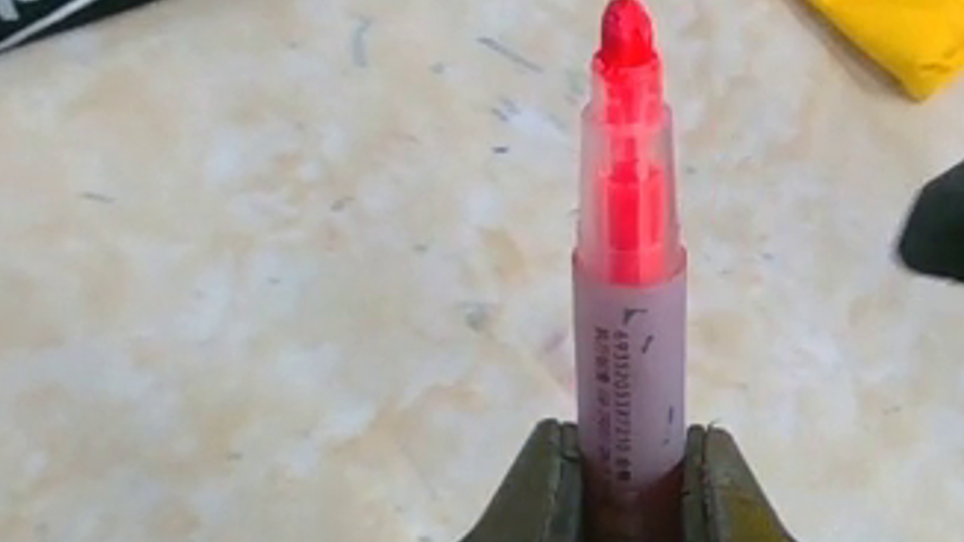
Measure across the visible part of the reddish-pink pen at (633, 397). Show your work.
True size ≈ 1.0 cm
Opposite edges: (579, 397), (682, 397)
Size in the image = 682 − 579 = 103 px
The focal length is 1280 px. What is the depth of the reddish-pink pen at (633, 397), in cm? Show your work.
Depth = focal length × true size ÷ size in the image = 1280 × 1.0 ÷ 103 = 12.4 cm
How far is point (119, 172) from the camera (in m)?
0.374
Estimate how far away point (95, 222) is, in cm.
36.5
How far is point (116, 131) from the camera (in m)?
0.378
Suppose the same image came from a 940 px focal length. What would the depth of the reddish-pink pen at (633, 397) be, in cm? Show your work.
Depth = focal length × true size ÷ size in the image = 940 × 1.0 ÷ 103 = 9.1 cm
